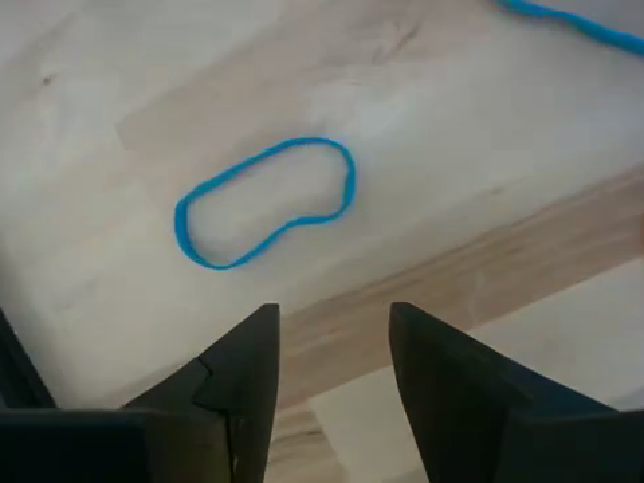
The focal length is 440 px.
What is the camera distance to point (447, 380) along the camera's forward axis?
0.075m

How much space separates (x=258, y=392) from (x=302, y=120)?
0.107 meters

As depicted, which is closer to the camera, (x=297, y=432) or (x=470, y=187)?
(x=470, y=187)

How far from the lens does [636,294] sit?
0.498 feet

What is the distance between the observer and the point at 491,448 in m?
0.063

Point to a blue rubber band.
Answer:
(266,201)

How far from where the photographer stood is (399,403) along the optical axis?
0.167 m

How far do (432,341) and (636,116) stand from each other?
4.63 inches

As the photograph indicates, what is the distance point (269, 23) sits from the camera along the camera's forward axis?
0.153 metres

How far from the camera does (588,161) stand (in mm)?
148

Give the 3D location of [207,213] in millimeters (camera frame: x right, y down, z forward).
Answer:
(-44, -11, 165)

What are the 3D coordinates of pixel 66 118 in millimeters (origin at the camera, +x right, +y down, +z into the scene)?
(-102, -49, 167)

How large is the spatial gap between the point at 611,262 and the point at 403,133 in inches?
3.27

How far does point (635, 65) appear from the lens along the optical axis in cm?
14.2

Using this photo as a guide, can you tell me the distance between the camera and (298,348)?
169mm

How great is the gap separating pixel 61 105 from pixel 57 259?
6.3 cm
